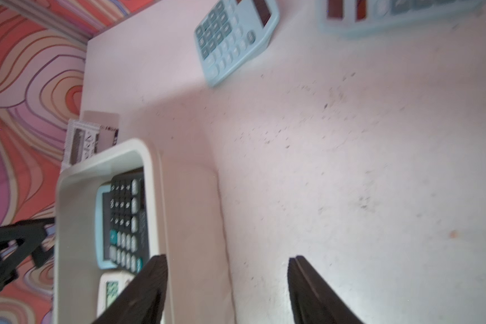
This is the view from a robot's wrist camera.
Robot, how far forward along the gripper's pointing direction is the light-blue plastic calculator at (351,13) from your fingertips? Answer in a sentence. The along-axis distance from the fingertips to the light-blue plastic calculator at (351,13) works out to 195 mm.
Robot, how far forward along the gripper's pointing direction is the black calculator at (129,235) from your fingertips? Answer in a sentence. The along-axis distance from the fingertips to the black calculator at (129,235) works out to 117 mm.
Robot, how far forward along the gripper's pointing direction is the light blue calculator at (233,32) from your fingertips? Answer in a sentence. The along-axis distance from the fingertips to the light blue calculator at (233,32) works out to 280 mm.
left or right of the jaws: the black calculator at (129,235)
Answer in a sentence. In this image, the black calculator at (129,235) sits on the gripper's left.
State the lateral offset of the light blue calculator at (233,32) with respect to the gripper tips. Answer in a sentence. The arm's lateral step to align the jaws with the light blue calculator at (233,32) is 1 mm to the right.
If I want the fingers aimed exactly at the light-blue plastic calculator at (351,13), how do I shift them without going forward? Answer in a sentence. To aim the arm at the light-blue plastic calculator at (351,13), jog it 133 mm to the right and 130 mm up.
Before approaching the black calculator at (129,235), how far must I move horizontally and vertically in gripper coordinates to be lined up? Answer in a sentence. To line the gripper up with the black calculator at (129,235) in its own frame, it should move 136 mm to the left and 106 mm down.
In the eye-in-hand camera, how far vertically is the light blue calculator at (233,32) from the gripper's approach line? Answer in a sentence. In the end effector frame, the vertical misalignment between the approach axis and the light blue calculator at (233,32) is 122 mm up.
